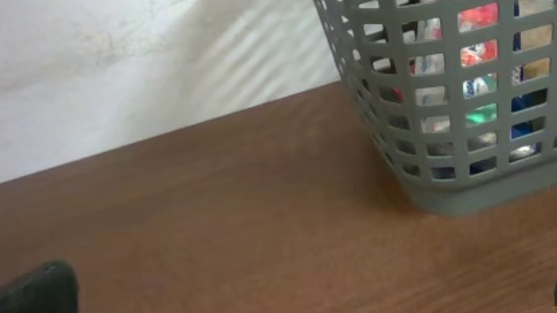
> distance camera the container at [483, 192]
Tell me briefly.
Somewhere near 324 millimetres.
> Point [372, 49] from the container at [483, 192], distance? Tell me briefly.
About 150 millimetres, straight-line.
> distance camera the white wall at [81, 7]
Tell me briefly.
The white wall at [81, 7] sits about 551 millimetres away.
